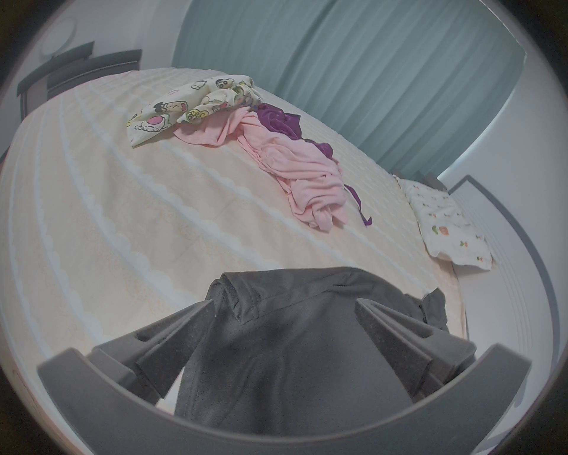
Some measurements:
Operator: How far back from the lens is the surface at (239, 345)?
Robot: 108 millimeters
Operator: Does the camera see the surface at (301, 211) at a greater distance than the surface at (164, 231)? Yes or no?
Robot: Yes
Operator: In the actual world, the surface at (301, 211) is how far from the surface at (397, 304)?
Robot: 235 millimeters
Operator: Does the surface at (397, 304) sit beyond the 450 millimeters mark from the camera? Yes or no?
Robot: No
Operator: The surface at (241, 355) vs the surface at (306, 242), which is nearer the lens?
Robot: The surface at (241, 355)
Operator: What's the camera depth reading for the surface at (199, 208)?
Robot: 171 millimeters
